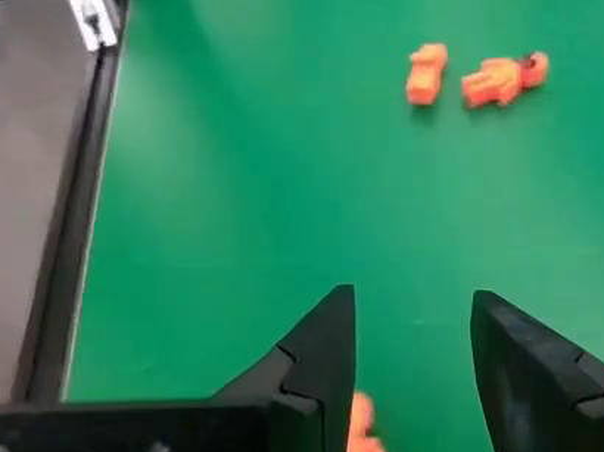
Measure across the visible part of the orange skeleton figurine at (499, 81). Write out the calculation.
Real size: about 3.5 cm
Opposite edges: (463, 87), (545, 75)
Size in pixels = sqrt((545 - 463)^2 + (87 - 75)^2) = 83 px
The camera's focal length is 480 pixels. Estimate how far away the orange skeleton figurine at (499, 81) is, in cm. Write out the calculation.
Distance from the camera = focal length * real size / size in pixels = 480 * 3.5 / 83 = 20.2 cm
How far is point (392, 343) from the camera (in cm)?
16.3
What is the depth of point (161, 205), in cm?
21.6
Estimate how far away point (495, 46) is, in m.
0.226
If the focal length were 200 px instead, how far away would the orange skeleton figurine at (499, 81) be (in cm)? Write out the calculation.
Distance from the camera = focal length * real size / size in pixels = 200 * 3.5 / 83 = 8.4 cm
